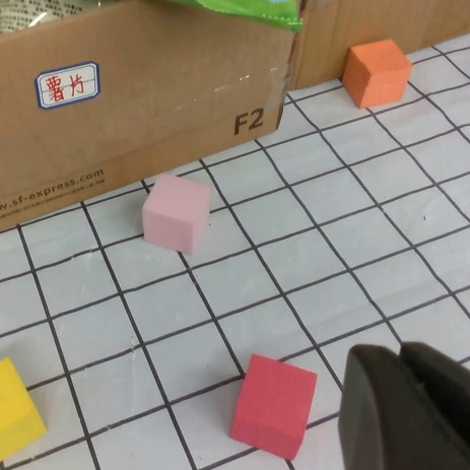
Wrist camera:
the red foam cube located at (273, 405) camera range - 31.9 cm
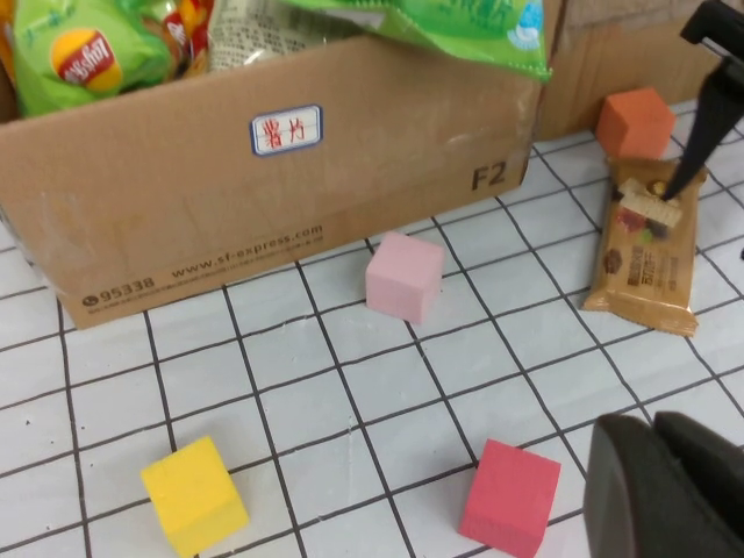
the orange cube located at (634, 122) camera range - 48.2 cm
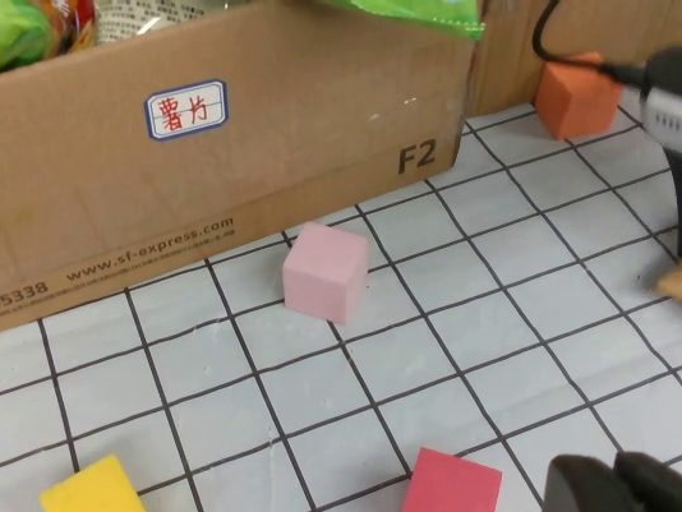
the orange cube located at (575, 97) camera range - 47.4 cm
